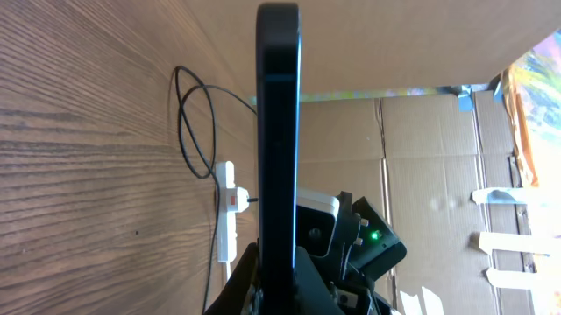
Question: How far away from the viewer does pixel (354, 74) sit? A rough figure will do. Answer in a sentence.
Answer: Pixel (354, 74) has a depth from the camera of 81 cm.

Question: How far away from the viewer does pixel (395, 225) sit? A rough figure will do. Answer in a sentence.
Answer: Pixel (395, 225) has a depth from the camera of 92 cm.

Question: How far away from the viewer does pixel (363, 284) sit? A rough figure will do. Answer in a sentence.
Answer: Pixel (363, 284) has a depth from the camera of 28 cm.

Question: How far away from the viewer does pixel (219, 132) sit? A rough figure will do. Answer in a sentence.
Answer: Pixel (219, 132) has a depth from the camera of 63 cm.

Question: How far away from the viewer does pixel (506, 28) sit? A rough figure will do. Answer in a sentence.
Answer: Pixel (506, 28) has a depth from the camera of 60 cm.

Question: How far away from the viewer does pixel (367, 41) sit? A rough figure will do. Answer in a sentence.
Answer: Pixel (367, 41) has a depth from the camera of 64 cm.

